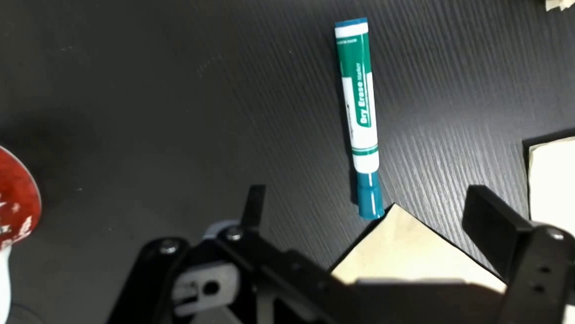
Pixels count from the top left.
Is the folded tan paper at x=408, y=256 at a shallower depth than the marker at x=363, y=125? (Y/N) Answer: N
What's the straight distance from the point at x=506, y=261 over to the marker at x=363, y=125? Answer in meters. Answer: Straight line: 0.123 m.
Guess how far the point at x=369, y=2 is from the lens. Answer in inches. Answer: Its depth is about 8.7 in.
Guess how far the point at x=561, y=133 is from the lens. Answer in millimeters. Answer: Approximately 248 mm.
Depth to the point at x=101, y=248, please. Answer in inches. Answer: Maybe 11.4 in.
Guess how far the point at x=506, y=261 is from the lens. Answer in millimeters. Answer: The depth is 128 mm.
